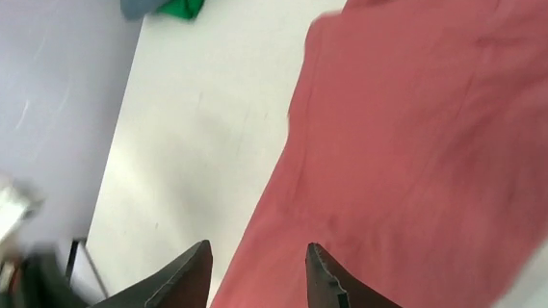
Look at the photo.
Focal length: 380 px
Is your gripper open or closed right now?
It is open.
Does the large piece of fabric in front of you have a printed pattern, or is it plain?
It is plain, with no printed pattern.
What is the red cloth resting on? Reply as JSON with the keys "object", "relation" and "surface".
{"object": "red cloth", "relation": "on", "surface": "white tabletop"}
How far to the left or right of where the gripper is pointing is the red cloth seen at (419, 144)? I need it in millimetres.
right by 110
